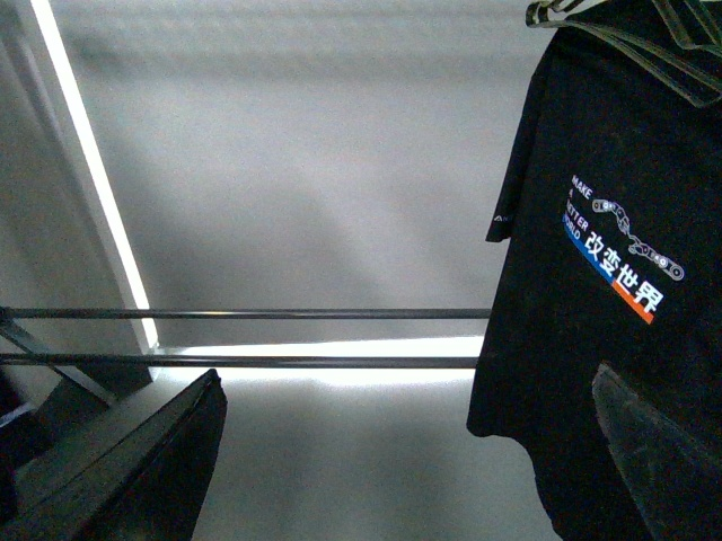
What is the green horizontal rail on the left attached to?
The horizontal rails in view are dark, not green.
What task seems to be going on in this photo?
Handling or hanging a garment
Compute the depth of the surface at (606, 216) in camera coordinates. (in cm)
It's roughly 54.4 cm from the lens.
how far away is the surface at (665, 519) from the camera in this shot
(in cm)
I'd estimate 7.9 cm.
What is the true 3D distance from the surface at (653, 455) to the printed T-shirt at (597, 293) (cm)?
I get 53.5 cm.
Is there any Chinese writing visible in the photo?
Yes, there are Chinese characters printed on the dark fabric.
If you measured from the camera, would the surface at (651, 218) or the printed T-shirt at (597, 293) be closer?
That would be the surface at (651, 218).
